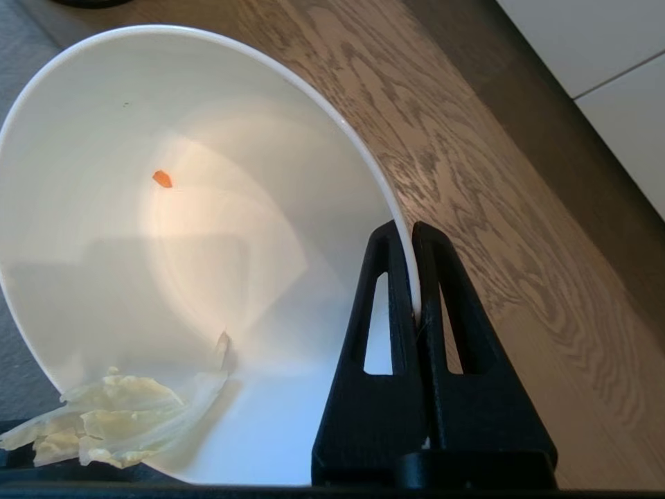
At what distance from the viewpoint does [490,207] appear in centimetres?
68.0

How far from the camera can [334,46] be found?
2.166 feet

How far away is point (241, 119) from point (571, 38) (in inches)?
20.57

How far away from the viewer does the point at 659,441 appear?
720 mm

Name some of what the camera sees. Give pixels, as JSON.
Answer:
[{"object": "white dish", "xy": [156, 229]}, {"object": "pale leafy scrap", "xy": [109, 423]}]

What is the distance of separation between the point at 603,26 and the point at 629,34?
0.031m

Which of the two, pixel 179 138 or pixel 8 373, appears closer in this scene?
pixel 179 138

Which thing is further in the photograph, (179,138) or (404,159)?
(404,159)

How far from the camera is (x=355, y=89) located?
662 millimetres

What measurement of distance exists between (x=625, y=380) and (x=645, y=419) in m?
0.083

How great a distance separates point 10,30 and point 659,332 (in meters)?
1.079

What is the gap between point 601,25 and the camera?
0.463 m

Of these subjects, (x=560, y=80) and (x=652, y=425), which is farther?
(x=652, y=425)

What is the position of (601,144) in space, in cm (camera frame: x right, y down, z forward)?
(44.6, -17.5, 69.9)

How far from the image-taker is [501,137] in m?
0.681

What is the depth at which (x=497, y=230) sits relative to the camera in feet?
2.234

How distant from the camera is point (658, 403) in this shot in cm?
71.8

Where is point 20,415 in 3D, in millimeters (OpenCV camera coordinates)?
(-401, 214, 608)
